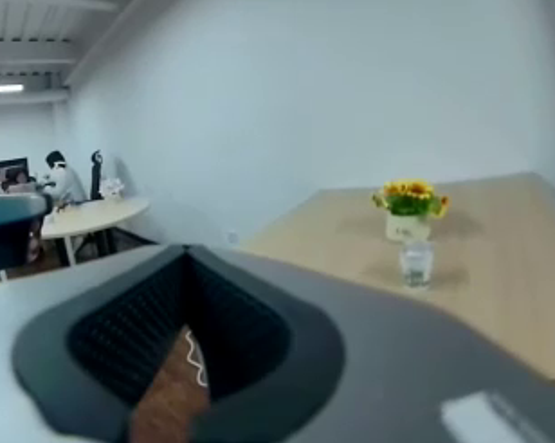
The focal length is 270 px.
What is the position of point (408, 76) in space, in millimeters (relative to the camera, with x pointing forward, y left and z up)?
(1100, -615, 575)

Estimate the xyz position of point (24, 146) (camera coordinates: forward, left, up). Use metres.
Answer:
(3.342, 4.430, 0.982)

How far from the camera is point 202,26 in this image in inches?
59.39

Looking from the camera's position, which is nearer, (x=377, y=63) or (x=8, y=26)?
(x=377, y=63)

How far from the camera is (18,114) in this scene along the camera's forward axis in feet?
10.144

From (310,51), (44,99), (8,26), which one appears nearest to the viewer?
(310,51)

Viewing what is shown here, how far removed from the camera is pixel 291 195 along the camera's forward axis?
168.2cm

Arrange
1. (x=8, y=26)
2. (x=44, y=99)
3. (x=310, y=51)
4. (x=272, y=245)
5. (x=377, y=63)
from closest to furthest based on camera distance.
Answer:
1. (x=272, y=245)
2. (x=377, y=63)
3. (x=310, y=51)
4. (x=8, y=26)
5. (x=44, y=99)

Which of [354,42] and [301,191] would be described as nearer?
[354,42]

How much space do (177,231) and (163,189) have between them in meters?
0.419

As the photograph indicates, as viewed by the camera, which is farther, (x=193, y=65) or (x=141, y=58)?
(x=141, y=58)

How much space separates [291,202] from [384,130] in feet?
2.224

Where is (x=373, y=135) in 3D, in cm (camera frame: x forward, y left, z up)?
(129.7, -47.5, 37.6)

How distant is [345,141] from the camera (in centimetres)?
138.1

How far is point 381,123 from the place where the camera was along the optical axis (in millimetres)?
1254

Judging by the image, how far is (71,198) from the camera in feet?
8.162

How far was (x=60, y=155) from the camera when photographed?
2406mm

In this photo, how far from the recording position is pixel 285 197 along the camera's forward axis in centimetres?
170.6

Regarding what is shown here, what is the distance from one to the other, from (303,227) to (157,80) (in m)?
1.875

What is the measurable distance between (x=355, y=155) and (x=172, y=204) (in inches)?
67.45

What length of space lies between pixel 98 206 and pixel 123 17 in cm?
194.4

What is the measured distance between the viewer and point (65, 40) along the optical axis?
2472 millimetres

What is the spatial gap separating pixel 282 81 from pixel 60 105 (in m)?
4.713
